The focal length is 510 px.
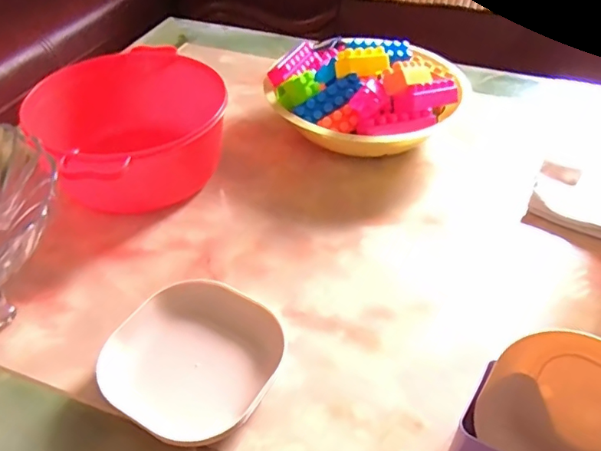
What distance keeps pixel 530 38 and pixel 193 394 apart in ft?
3.48

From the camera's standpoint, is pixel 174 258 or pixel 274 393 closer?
pixel 274 393

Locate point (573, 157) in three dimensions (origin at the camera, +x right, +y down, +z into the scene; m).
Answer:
(0.325, -0.081, 0.611)

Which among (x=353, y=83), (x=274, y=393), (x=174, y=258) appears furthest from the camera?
(x=353, y=83)

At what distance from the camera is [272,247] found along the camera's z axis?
1.751 ft

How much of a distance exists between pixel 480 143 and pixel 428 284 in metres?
0.24

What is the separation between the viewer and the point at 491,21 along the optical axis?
113.0 cm

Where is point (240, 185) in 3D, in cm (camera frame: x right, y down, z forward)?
(-7.0, -4.7, 59.4)

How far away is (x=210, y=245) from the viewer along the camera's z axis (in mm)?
534

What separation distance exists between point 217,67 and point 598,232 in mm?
576

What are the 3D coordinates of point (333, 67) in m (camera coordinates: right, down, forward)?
(0.040, -0.194, 0.632)

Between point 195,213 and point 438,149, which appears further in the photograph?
point 438,149

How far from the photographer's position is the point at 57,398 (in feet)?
1.36

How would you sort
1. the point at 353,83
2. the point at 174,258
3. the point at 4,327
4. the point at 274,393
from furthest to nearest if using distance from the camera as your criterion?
the point at 353,83 > the point at 174,258 > the point at 4,327 > the point at 274,393

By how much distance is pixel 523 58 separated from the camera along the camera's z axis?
1129mm

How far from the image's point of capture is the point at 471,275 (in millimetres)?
497

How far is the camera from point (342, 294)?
48.5cm

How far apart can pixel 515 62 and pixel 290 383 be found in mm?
1001

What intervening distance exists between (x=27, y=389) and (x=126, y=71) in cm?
37.9

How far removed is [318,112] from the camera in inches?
23.59

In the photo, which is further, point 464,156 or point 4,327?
point 464,156

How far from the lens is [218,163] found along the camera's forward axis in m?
0.61

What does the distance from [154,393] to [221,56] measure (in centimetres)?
59.6
